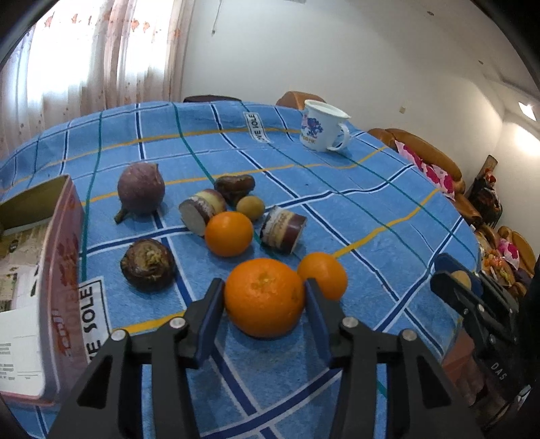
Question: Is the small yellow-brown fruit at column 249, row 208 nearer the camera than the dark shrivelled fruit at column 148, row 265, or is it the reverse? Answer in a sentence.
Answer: Between the small yellow-brown fruit at column 249, row 208 and the dark shrivelled fruit at column 148, row 265, the one closer to the camera is the dark shrivelled fruit.

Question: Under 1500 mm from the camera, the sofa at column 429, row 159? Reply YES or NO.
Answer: NO.

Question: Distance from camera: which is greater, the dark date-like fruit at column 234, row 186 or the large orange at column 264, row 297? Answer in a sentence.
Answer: Of the dark date-like fruit at column 234, row 186 and the large orange at column 264, row 297, the one farther from the camera is the dark date-like fruit.

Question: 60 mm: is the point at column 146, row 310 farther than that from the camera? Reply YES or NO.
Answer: YES.

